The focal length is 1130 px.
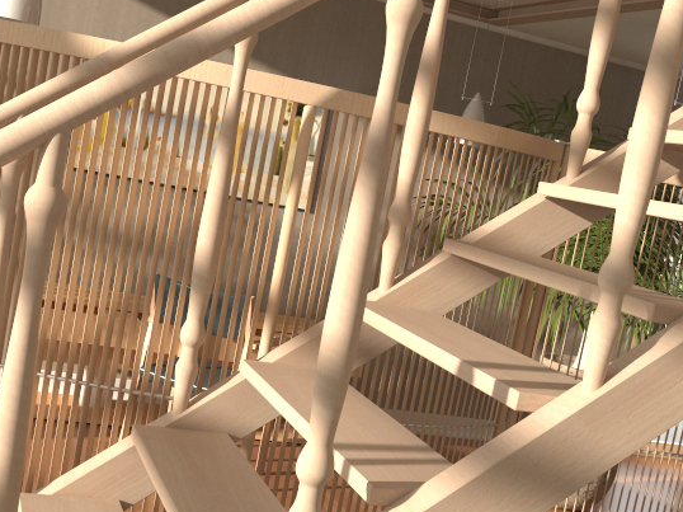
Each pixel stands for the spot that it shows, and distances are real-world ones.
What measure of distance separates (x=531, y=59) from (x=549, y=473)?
5.15 m

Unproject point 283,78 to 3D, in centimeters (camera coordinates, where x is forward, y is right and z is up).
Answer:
(260, -13, 40)

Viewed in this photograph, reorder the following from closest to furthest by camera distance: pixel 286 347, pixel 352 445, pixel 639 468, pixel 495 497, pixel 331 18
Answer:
pixel 495 497, pixel 352 445, pixel 286 347, pixel 331 18, pixel 639 468

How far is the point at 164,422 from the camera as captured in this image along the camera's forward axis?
2.47 metres

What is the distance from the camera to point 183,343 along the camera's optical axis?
246cm

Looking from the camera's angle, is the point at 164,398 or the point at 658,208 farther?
the point at 164,398

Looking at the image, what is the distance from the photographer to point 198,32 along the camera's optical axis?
1.45 m

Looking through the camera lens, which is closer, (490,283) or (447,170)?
(490,283)

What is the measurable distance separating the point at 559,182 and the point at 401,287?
1.59 ft

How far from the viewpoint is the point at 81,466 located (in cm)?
245

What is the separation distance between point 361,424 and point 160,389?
13.8 feet

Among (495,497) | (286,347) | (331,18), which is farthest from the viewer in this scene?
(331,18)

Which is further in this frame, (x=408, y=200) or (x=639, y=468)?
(x=639, y=468)

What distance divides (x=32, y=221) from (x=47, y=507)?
1.07 metres

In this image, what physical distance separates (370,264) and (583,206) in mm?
1260

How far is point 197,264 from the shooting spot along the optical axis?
2436 mm

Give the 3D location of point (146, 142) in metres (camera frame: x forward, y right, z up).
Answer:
(5.93, -1.01, 0.58)

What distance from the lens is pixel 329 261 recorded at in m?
2.69

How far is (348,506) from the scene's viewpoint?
279 centimetres

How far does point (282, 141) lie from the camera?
20.2ft

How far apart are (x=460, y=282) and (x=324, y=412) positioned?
1.10 meters

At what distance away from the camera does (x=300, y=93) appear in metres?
2.61

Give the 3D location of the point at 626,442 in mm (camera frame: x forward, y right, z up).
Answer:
(1716, 443, -290)
